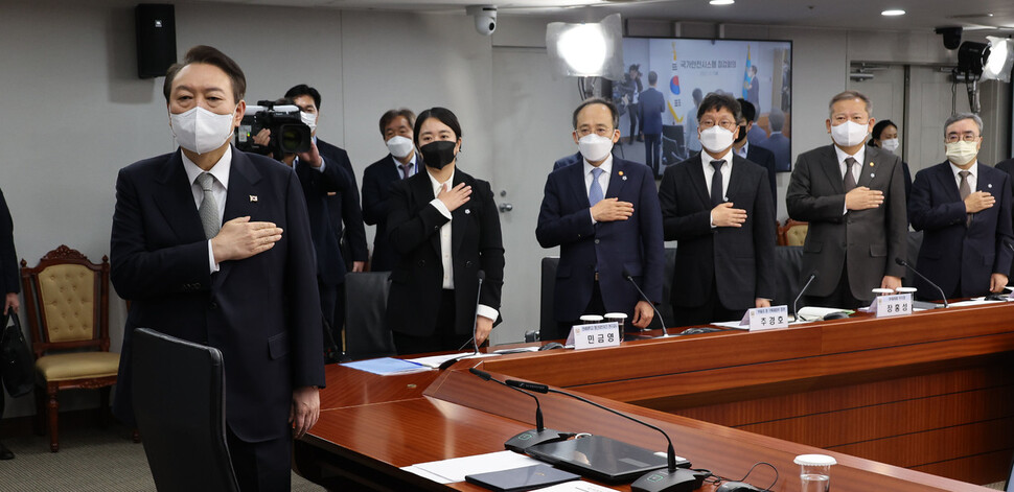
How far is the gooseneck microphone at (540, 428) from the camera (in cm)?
217.4
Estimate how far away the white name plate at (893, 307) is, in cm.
391.2
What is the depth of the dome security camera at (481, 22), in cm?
632.4
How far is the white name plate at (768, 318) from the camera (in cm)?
363.3
